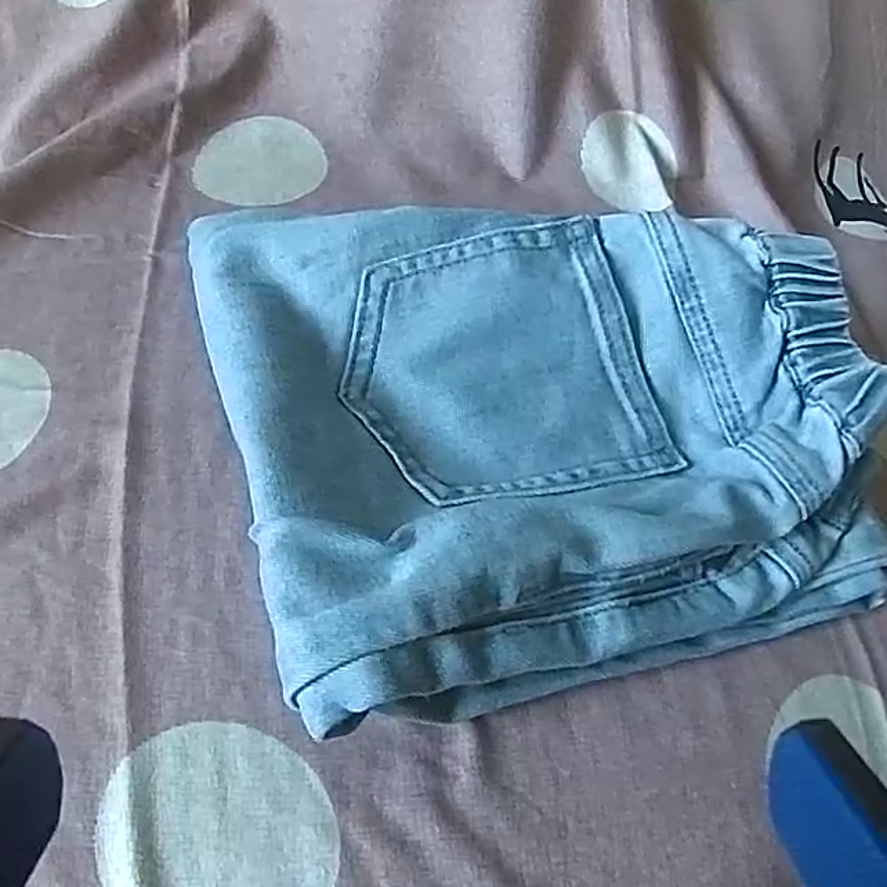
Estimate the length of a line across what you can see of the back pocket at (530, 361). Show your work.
Real size ≈ 10.3 cm
Edge pixels: (342, 399), (635, 341)
Apparent size = √((635 − 342)² + (399 − 341)²) = 299 px
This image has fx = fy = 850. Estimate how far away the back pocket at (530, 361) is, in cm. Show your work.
Distance from the camera = focal length × real size ÷ apparent size = 850 × 10.3 ÷ 299 = 29.3 cm
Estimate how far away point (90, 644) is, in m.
0.242
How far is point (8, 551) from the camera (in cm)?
25.7
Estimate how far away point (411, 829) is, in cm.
22.2
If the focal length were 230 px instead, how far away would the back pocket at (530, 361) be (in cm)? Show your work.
Distance from the camera = focal length × real size ÷ apparent size = 230 × 10.3 ÷ 299 = 7.9 cm
